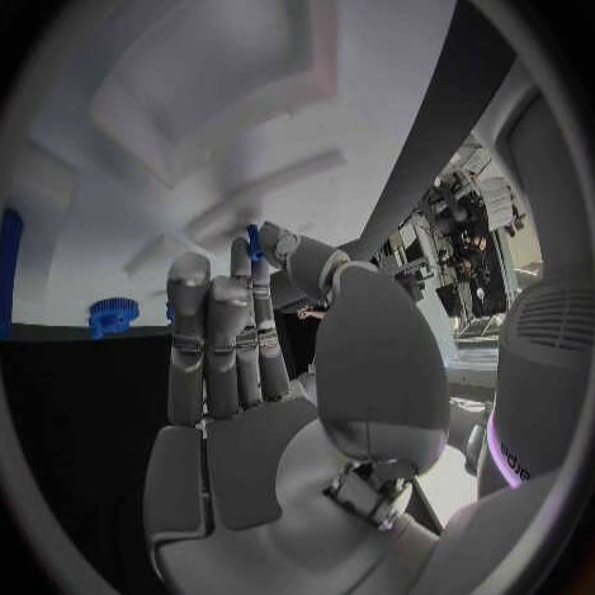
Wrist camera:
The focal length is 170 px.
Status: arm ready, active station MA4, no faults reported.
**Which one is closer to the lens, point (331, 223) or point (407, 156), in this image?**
point (407, 156)

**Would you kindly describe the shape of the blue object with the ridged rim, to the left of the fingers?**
It looks round, with small teeth around its edge like a gear.

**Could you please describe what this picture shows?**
A grey robot hand holds a small blue item between its thumb and a finger in front of a pale surface, with a blue gear-like object to the left and a cluttered room in the background at right.

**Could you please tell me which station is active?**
MA4

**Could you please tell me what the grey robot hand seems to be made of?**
Hard plastic and metal

